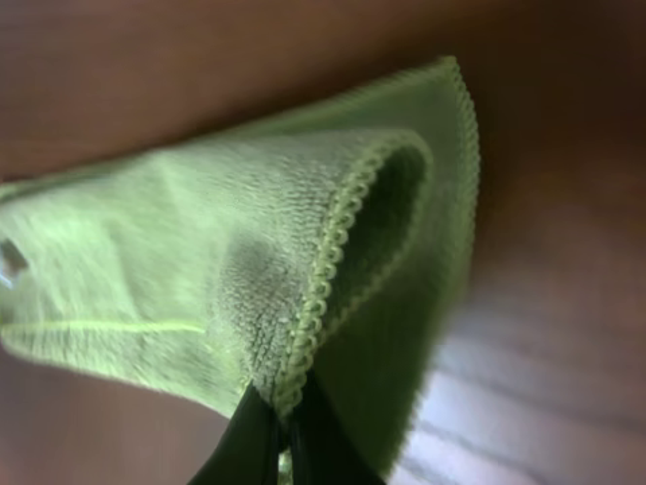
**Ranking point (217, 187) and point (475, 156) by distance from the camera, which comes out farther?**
point (217, 187)

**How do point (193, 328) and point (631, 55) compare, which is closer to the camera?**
point (631, 55)

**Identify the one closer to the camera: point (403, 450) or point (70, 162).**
point (403, 450)

